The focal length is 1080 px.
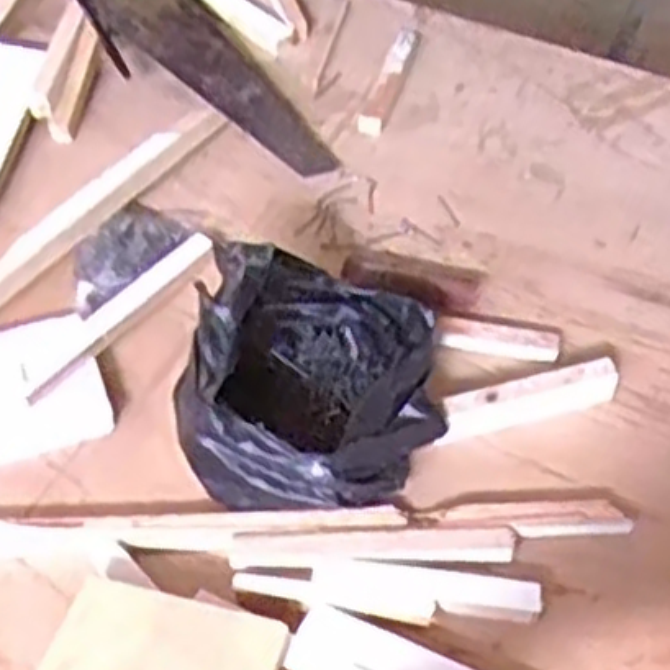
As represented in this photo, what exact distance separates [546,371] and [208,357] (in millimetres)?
239

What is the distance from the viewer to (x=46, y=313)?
796 mm

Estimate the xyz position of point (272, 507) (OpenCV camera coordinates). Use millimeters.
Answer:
(-40, 111, 695)

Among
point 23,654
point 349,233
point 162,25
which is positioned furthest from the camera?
point 162,25

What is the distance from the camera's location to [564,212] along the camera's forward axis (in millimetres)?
893

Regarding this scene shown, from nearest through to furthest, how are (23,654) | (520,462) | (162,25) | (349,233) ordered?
(23,654) < (520,462) < (349,233) < (162,25)

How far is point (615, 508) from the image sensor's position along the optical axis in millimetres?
696

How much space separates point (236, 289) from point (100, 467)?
152mm

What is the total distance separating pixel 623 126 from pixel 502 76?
0.404 feet

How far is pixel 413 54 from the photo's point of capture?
3.272 feet

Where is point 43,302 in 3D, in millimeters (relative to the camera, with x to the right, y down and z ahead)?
(-211, -23, 798)

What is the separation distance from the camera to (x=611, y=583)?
0.668 metres

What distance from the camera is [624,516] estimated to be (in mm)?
693

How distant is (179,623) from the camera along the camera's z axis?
60.3 cm

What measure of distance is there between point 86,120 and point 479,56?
0.364m

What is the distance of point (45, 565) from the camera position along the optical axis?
673mm

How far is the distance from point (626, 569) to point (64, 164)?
1.835ft

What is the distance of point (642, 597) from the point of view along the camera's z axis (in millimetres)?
665

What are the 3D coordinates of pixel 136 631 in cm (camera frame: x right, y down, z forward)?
(-11.0, 16.5, 59.9)

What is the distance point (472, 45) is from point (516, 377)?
399mm

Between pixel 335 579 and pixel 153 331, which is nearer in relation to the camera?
pixel 335 579

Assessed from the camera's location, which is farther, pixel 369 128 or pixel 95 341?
pixel 369 128

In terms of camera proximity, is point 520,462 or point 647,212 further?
point 647,212
